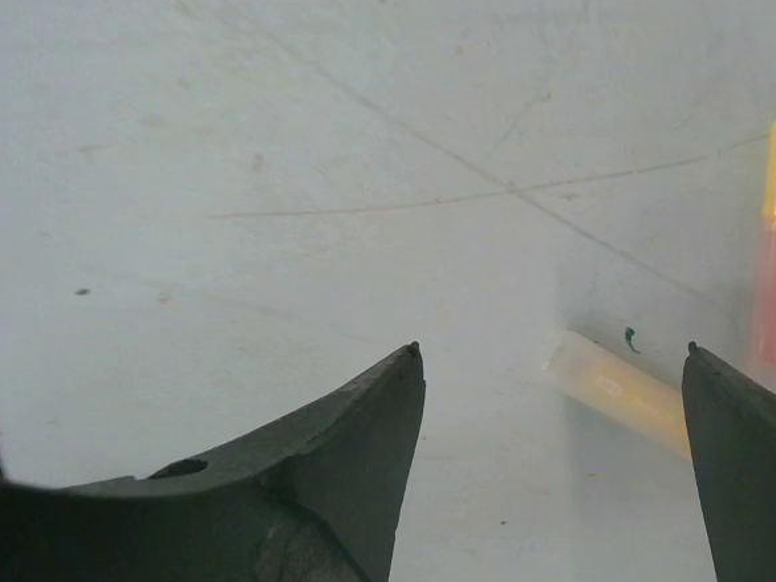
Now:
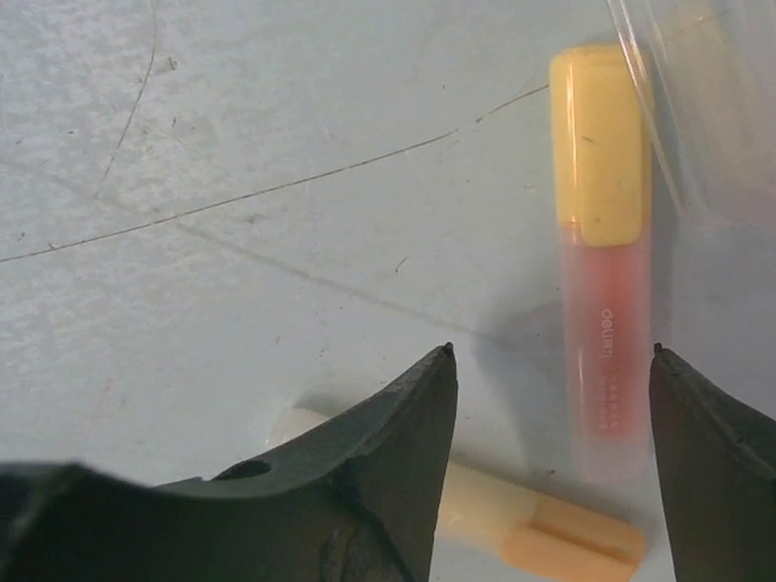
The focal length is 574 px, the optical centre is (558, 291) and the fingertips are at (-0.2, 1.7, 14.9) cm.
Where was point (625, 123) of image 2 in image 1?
out of view
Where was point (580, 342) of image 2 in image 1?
[769, 296]
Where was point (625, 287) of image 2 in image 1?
out of view
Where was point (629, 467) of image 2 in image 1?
out of view
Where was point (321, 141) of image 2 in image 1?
[624, 153]
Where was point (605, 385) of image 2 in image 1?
out of view
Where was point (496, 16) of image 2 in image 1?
[742, 93]
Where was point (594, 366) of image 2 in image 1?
out of view
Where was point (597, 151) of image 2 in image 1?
out of view
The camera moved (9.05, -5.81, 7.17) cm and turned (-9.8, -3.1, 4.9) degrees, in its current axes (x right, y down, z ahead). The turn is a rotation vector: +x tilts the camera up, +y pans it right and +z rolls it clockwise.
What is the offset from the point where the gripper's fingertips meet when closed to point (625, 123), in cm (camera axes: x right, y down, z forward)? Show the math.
Same point in image 1: out of view, so can't triangulate
Depth by eye: about 13.0 cm
Right of the camera = (x - centre x) * depth / focal length = (625 - 558) * 13.0 / 574 = 1.5 cm
Down from the camera = (y - centre y) * depth / focal length = (123 - 291) * 13.0 / 574 = -3.8 cm
Offset = (right, down, depth) - fingertips = (1.5, -3.8, 13.0) - (-0.2, 1.7, 14.9) = (1.7, -5.5, -1.9) cm
Would the fingertips close on that exact spot? no
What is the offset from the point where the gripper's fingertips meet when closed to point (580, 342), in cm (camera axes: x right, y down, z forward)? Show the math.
Same point in image 1: (769, 296)
Lens distortion: small
With the camera's turn undone = (769, 296) rotated by (9.8, 3.1, -4.9) degrees = (804, 176)
Disparity in x = 804 - 580 = 224 px
Pixels from centre = 804 - 558 = 246 px
Depth = (focal length * move right - pixels from centre * move ahead) / disparity = (574 * 9.05 - 246 * 7.17) / 224 = (5194.7 - 1763.82) / 224 = 3430.88 / 224 = 15.3 cm
Right of the camera = (x - centre x) * depth / focal length = (580 - 558) * 15.3 / 574 = 0.6 cm
Down from the camera = (y - centre y) * depth / focal length = (342 - 291) * 15.3 / 574 = 1.4 cm
Offset = (right, down, depth) - fingertips = (0.6, 1.4, 15.3) - (-0.2, 1.7, 14.9) = (0.8, -0.3, 0.4) cm
Would the fingertips close on that exact spot? yes
